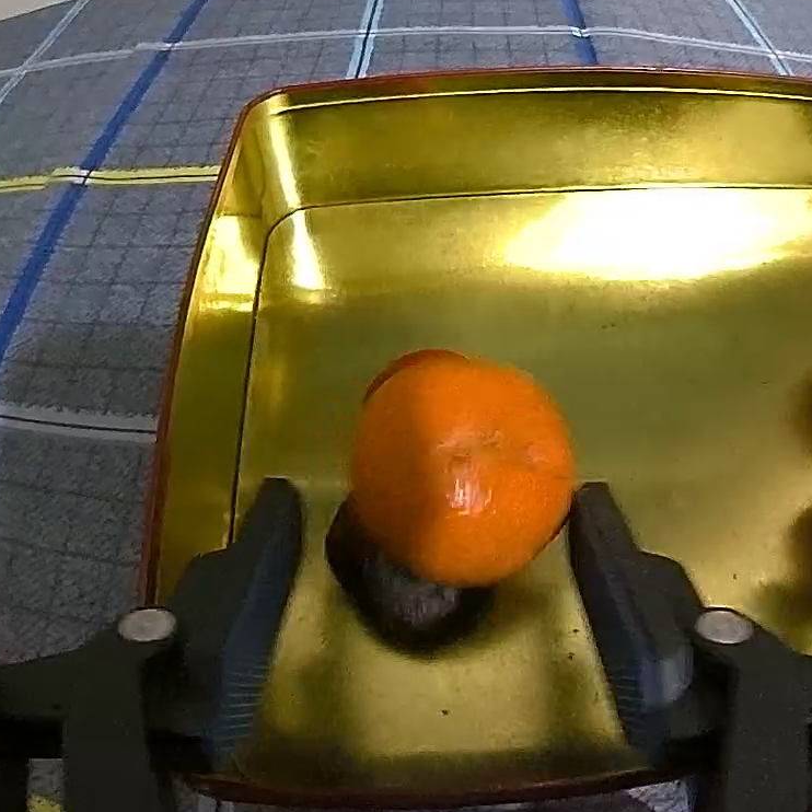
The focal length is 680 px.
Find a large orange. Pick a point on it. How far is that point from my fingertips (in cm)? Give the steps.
Where the fingertips would meet: at (431, 495), depth ≈ 13.1 cm
Large orange: at (461, 471), depth ≈ 9.6 cm
Forward = object depth - fingertip depth = 9.6 - 13.1 = -3.5 cm
Right of the fingertips ≈ 0.4 cm
Down from the fingertips ≈ -1.3 cm
Straight-line distance = √(forward² + right² + down²) = √((-3.5)² + 0.4² + (-1.3)²) = 3.8 cm
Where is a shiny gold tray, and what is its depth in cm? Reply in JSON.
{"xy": [668, 244], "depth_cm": 20.6}
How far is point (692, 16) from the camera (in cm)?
31.7
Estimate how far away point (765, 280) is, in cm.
19.6
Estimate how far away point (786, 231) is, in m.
0.210
